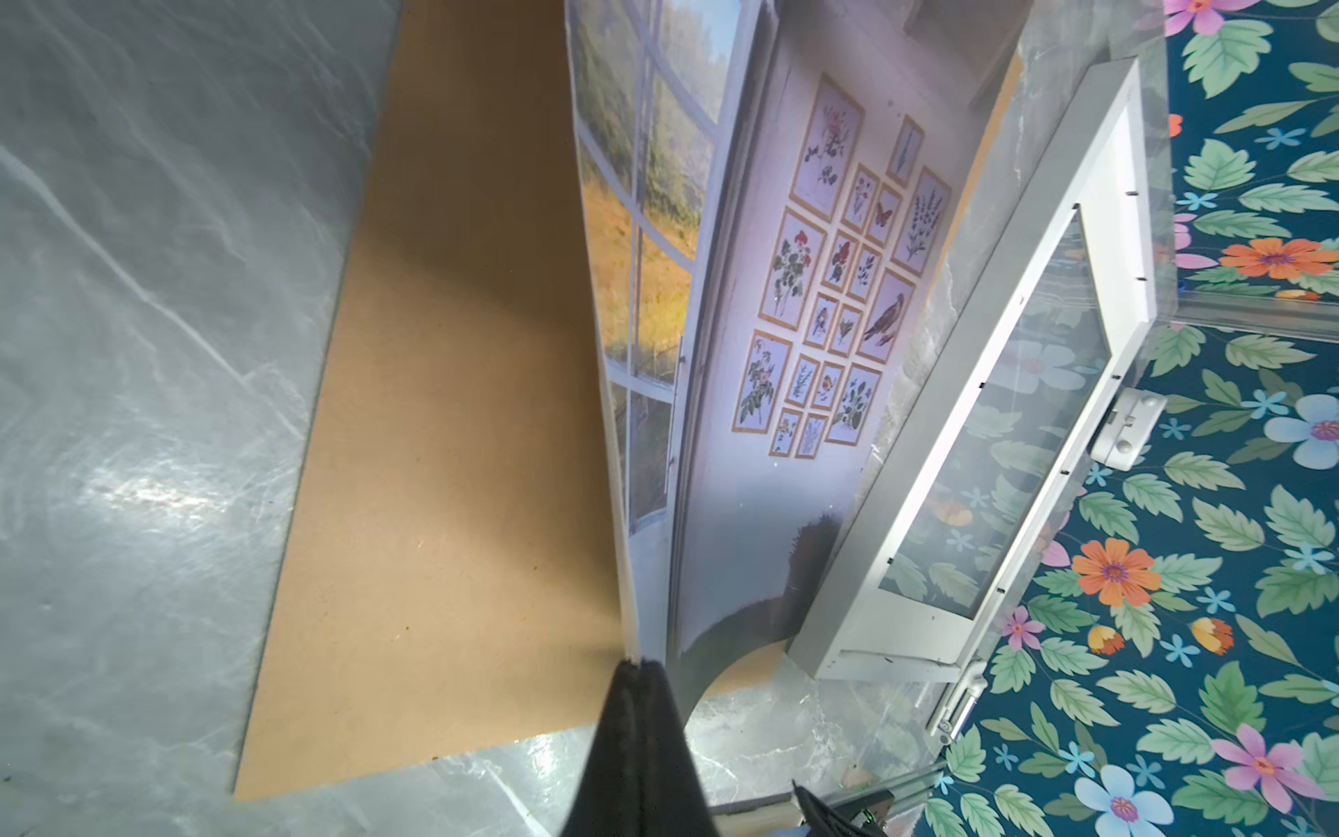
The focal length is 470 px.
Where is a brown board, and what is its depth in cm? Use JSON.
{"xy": [443, 643], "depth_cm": 18.9}
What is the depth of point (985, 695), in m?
0.734
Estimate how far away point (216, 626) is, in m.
0.145
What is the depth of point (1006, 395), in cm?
42.2
